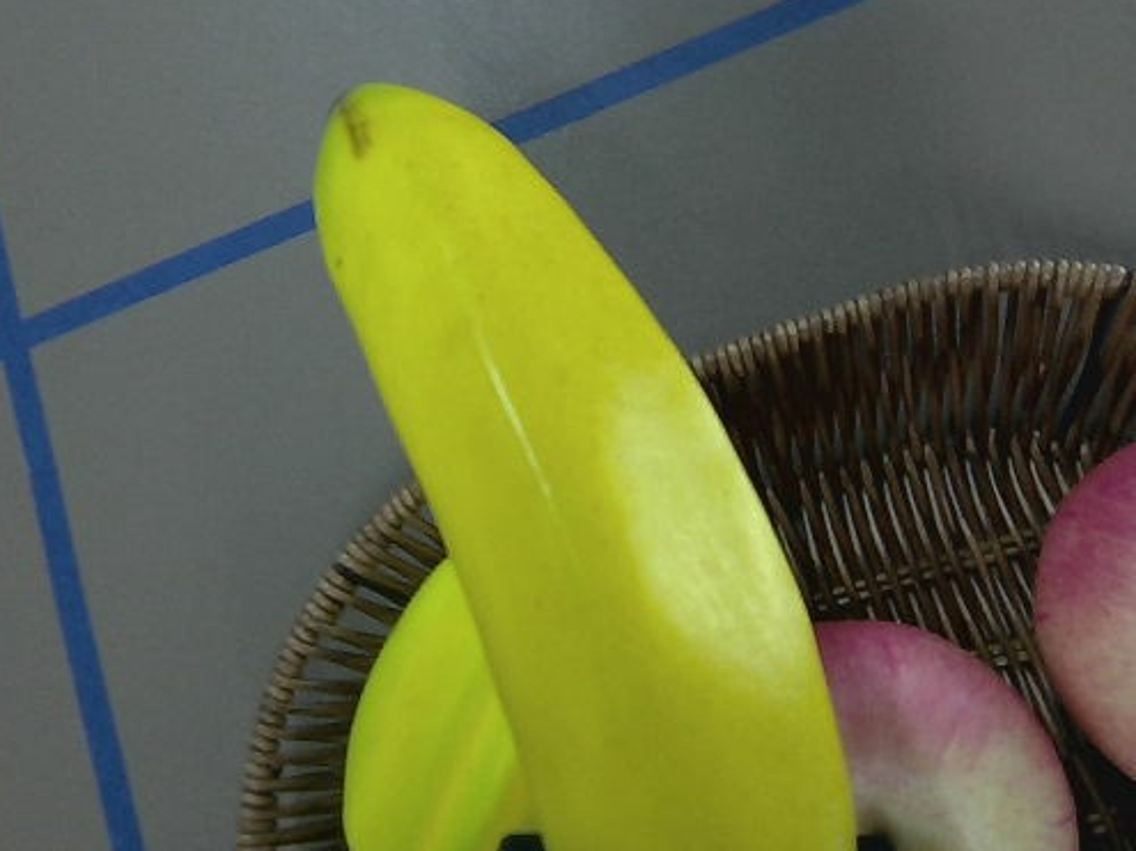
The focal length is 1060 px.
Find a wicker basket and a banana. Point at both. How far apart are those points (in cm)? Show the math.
Wicker basket: pixel (912, 423), depth ≈ 27.5 cm
Banana: pixel (620, 565), depth ≈ 13.2 cm
Difference across the image ≈ 7.8 cm
Depth difference = 27.5 - 13.2 = 14.3 cm
Distance = √(difference across the image² + depth difference²) = √(7.8² + 14.3²) = 16.3 cm
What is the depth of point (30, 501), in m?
0.338
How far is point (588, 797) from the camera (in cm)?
13.1
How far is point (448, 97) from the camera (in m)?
0.340
